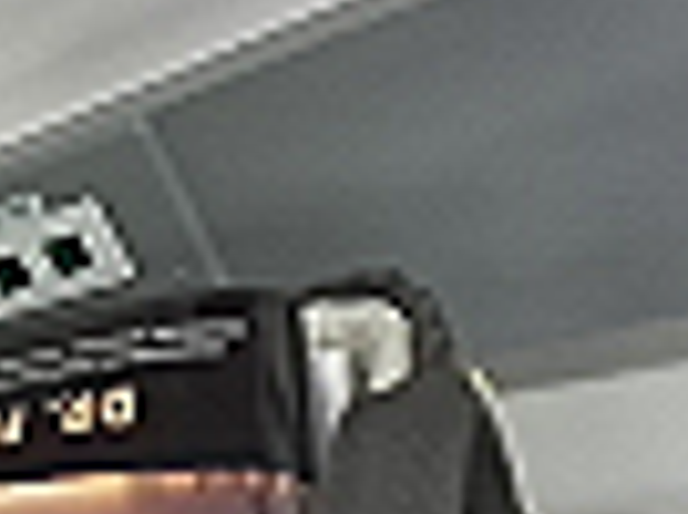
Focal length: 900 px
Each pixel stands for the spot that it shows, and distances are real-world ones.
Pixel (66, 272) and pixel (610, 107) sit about 18.2 cm from each other.
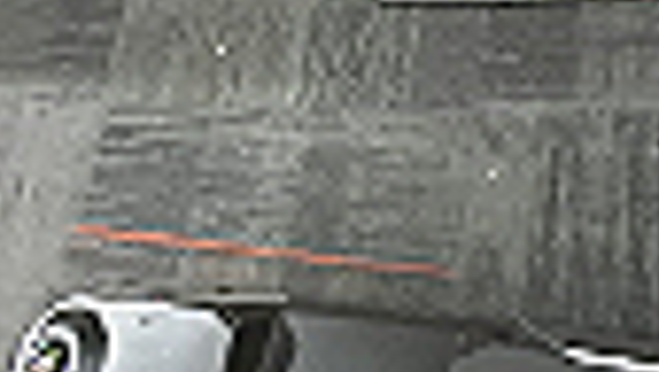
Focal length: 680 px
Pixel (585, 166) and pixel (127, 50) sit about 74.5 cm from each other.
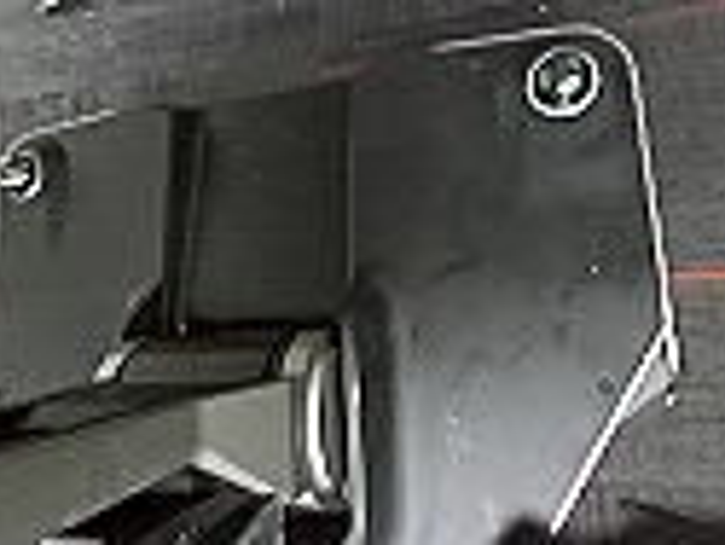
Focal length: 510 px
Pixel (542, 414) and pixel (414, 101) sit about 27.0 cm from each other.
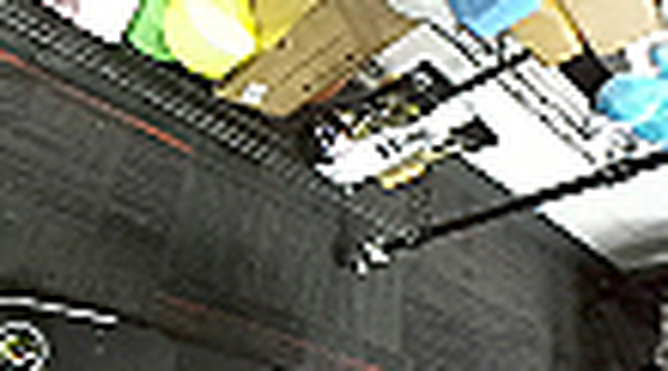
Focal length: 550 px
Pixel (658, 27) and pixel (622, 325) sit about 174.6 cm from each other.
